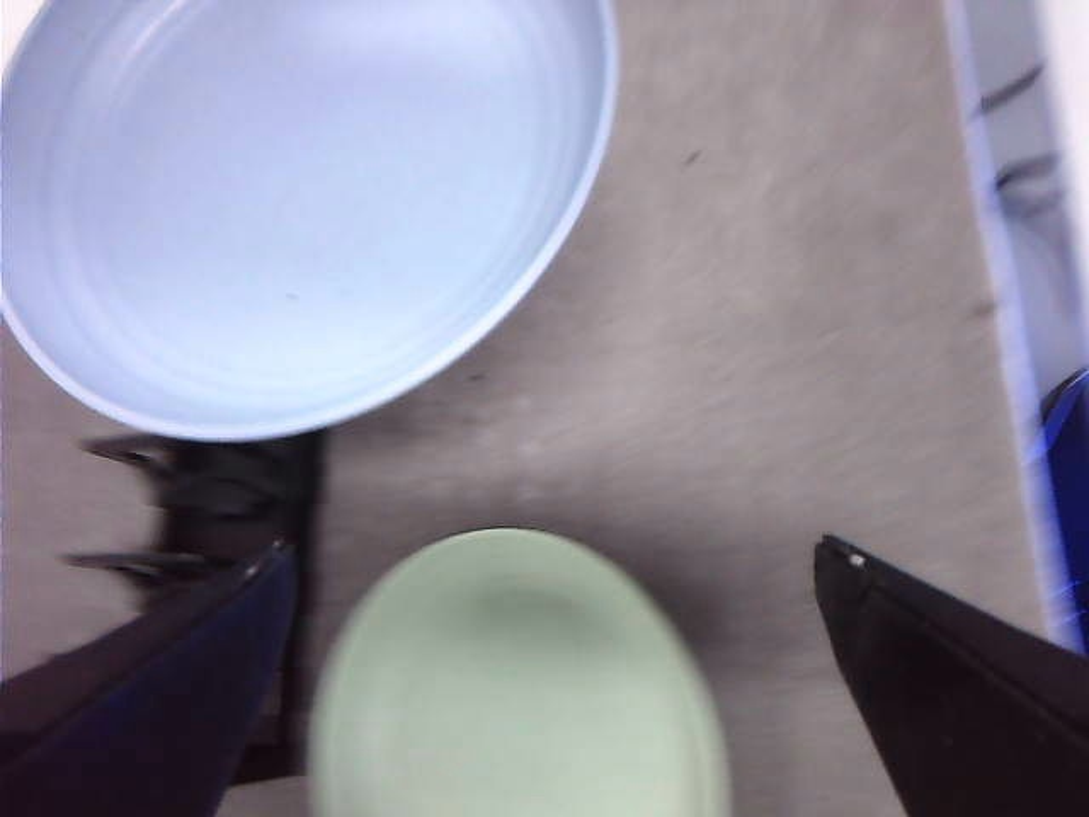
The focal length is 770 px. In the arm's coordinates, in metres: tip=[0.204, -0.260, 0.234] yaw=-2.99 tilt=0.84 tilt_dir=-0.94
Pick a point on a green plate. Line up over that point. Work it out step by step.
Green plate: pixel (519, 683)
Spot straight below the gripper: (813, 647)
Error right in the picture ≈ -0.136 m
Error up in the picture ≈ -0.012 m
Picture right, in the arm's axes = (cos(yaw), sin(yaw)) = (cos(-2.99), sin(-2.99)) = (-0.989, -0.151)
Picture up, in the arm's axes = (-sin(yaw), cos(yaw)) = (0.151, -0.989)
Move = error right × picture right + error up × picture up = -0.136 × (-0.989, -0.151) + (-0.012) × (0.151, -0.989) = (0.133, 0.032) m
Goal = tip + move = (0.204, -0.260) + (0.133, 0.032) = (0.337, -0.228) m
Distance to move = √(0.133² + 0.032²) = 0.137 m
Lined up before the move (within 0.02 m)? 0.137 ≥ 0.02, so no
